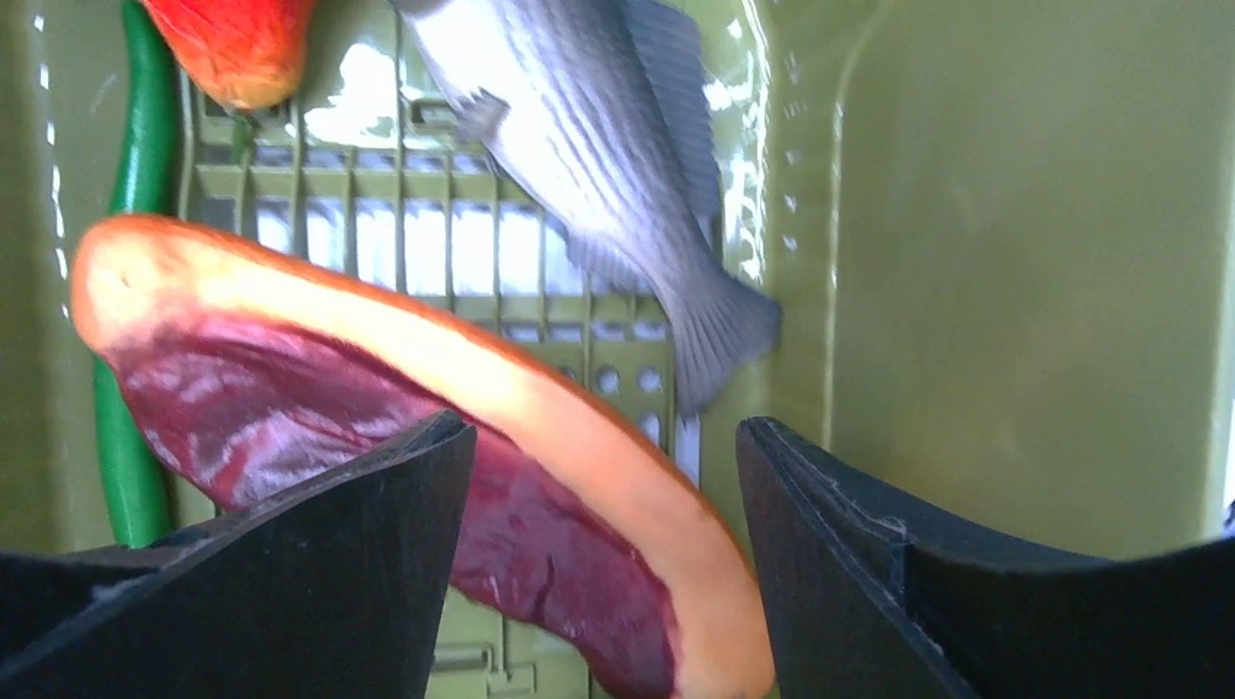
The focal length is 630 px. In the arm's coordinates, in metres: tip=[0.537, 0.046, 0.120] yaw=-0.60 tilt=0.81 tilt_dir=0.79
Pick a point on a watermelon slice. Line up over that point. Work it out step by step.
Watermelon slice: at (583, 423)
Where the gripper would land: (577, 395)
Offset right in the image ≈ 0.002 m
Offset up in the image ≈ -0.008 m
Image right, in the arm's axes = (cos(yaw), sin(yaw)) = (cos(-0.60), sin(-0.60)) = (0.825, -0.565)
Image up, in the arm's axes = (-sin(yaw), cos(yaw)) = (0.565, 0.825)
Move = offset right · image right + offset up · image up = 0.002 · (0.825, -0.565) + (-0.008) · (0.565, 0.825) = (-0.003, -0.008) m
Goal = tip + move = (0.537, 0.046) + (-0.003, -0.008) = (0.534, 0.038) m
Length of the move = √((-0.003)² + (-0.008)²) = 0.009 m
Lined up before moving (within 0.02 m)? 0.009 < 0.02, so yes
